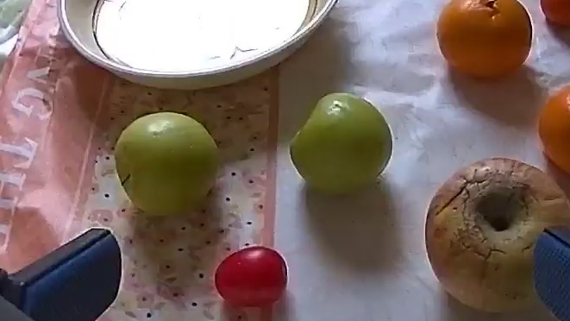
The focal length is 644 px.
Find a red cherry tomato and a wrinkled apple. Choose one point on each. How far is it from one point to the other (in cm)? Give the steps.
Red cherry tomato: pixel (251, 276), depth: about 29.7 cm
Wrinkled apple: pixel (490, 233), depth: about 27.4 cm
Offset in the image plane: about 11.2 cm
Depth offset = 29.7 - 27.4 = 2.3 cm
Straight-line distance = sqrt(offset in the image plane^2 + depth offset^2) = sqrt(11.2^2 + 2.3^2) = 11.4 cm
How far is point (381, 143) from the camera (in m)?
0.336
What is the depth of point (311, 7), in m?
0.439
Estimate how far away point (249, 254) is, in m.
0.304
